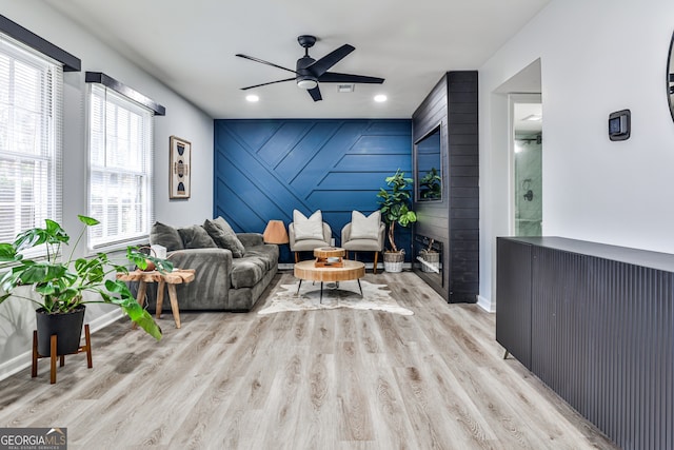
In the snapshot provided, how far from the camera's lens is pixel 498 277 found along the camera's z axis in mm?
2783

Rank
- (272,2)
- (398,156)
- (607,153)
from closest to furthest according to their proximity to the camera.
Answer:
(607,153) → (272,2) → (398,156)

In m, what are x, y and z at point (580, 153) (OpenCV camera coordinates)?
(1.59, -0.47, 2.56)

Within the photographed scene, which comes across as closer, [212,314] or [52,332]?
[52,332]

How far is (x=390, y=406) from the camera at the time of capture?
2119mm

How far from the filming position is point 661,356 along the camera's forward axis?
1.39 meters

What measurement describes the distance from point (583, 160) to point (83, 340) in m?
3.91

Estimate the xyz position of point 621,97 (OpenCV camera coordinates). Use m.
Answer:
(1.59, -0.71, 2.19)

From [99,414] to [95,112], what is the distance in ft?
8.77

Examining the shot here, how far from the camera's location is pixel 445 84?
4.47m

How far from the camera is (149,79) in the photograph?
4.50m

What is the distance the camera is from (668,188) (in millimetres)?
1881

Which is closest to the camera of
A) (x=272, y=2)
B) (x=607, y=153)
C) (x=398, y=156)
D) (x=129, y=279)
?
(x=607, y=153)

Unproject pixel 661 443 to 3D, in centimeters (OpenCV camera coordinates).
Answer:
(115, 77, 139)

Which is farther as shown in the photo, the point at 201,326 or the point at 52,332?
the point at 201,326

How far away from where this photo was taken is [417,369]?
8.56ft

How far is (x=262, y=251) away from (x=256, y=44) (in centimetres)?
283

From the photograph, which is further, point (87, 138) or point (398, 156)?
point (398, 156)

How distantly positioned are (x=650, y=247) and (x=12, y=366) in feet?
12.5

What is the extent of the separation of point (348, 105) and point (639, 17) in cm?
425

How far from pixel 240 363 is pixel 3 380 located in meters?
1.42

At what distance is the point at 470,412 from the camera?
2049 mm

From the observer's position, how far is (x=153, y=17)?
3168 mm
